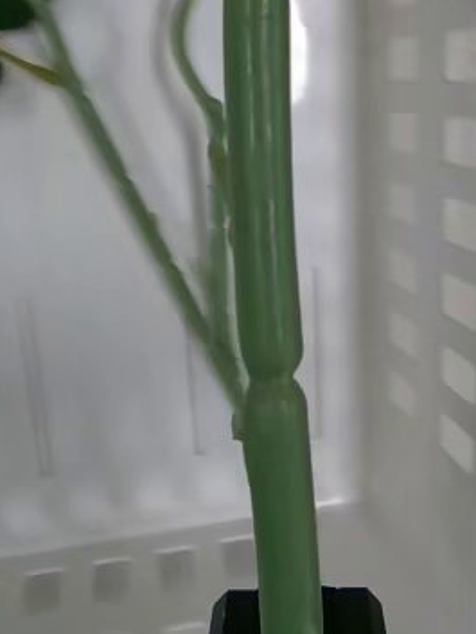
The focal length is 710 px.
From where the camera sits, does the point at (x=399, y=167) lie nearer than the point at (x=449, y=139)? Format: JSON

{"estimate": false}

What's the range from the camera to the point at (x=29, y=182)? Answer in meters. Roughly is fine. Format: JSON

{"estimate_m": 0.25}

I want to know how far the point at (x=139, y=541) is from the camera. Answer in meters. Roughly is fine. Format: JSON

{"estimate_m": 0.30}

